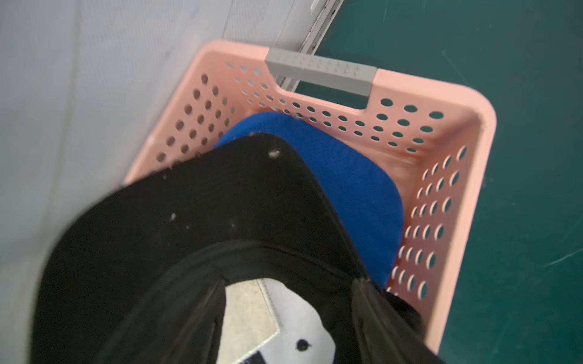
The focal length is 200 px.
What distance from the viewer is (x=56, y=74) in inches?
4.60

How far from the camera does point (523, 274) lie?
14.6 centimetres

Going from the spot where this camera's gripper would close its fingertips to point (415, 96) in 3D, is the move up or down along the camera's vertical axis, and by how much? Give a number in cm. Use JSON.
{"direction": "up", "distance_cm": 9.5}

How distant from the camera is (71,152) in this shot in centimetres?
13.7

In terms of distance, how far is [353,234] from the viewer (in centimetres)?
16.5

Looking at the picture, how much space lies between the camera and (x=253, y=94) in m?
0.199

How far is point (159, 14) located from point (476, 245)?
28.5 centimetres

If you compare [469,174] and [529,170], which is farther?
[529,170]

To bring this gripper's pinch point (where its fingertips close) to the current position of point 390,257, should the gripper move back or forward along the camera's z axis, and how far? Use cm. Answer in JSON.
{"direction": "forward", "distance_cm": 6.0}

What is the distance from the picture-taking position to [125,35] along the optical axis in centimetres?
13.5

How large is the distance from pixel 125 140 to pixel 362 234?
200mm

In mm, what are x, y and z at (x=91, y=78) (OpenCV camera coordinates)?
(-125, -58, 129)

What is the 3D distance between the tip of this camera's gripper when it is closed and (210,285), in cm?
3.5

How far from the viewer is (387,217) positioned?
0.165 m

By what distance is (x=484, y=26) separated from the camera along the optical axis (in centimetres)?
19.7

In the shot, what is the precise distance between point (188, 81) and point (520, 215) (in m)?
0.281

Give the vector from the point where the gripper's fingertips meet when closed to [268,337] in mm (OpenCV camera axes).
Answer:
(-17, 77, 76)

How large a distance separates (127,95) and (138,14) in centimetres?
5.1

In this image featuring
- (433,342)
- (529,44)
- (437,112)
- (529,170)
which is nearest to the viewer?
(433,342)

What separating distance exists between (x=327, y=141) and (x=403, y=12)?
0.548 ft

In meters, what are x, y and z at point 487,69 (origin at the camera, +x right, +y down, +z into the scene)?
(0.183, -0.091, 0.187)

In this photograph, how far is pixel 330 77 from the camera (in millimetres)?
139

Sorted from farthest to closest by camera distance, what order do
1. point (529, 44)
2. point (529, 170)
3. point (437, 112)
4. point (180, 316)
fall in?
point (529, 44), point (529, 170), point (437, 112), point (180, 316)

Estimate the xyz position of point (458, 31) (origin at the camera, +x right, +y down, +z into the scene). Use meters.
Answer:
(0.170, -0.134, 0.203)

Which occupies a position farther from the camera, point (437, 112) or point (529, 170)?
point (529, 170)

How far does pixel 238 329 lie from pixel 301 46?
0.979 ft

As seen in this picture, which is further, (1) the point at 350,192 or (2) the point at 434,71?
(2) the point at 434,71
